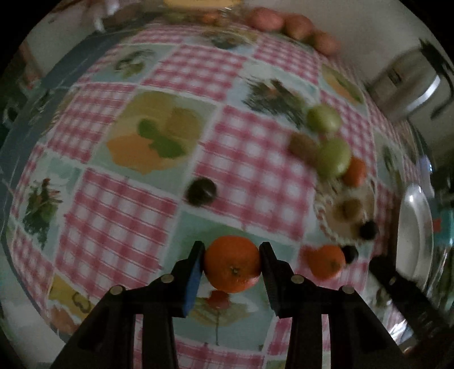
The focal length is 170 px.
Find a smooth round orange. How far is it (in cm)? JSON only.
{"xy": [232, 264], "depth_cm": 9.6}
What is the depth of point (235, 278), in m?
0.095
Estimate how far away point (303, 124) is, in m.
0.196
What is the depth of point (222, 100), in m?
0.186
